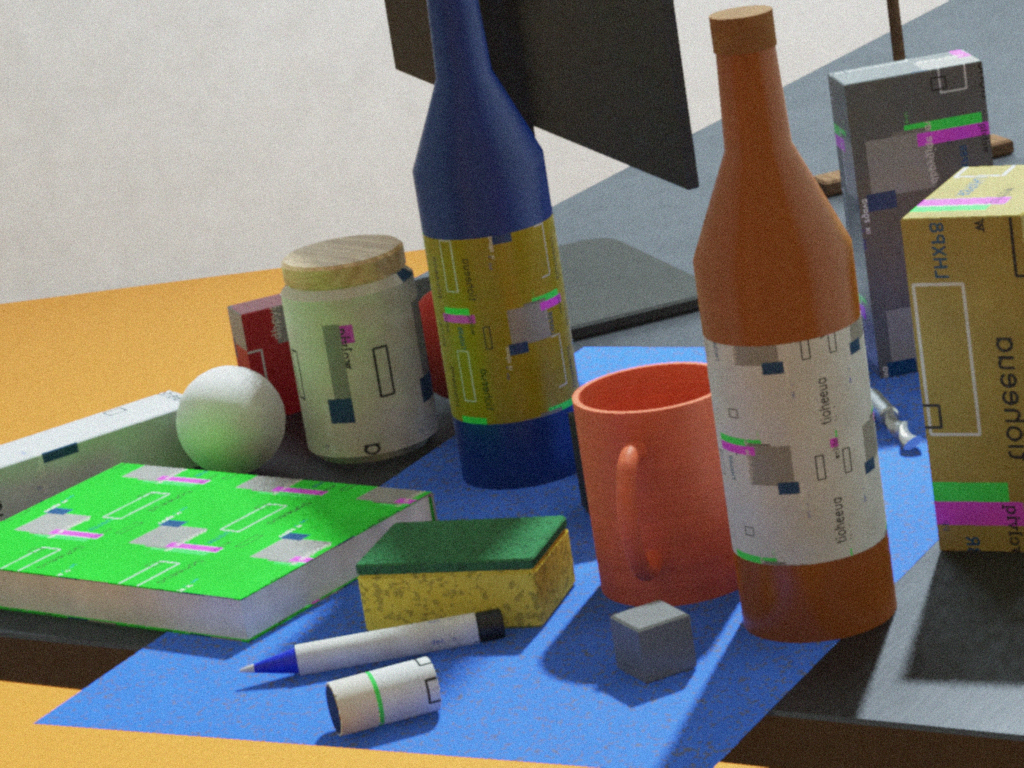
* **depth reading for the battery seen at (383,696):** 4.7 ft
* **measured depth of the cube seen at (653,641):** 4.8 ft
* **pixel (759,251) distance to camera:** 4.7 ft
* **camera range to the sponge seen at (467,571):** 5.1 ft
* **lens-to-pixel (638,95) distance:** 6.2 ft
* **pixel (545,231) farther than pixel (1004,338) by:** 0.8 ft
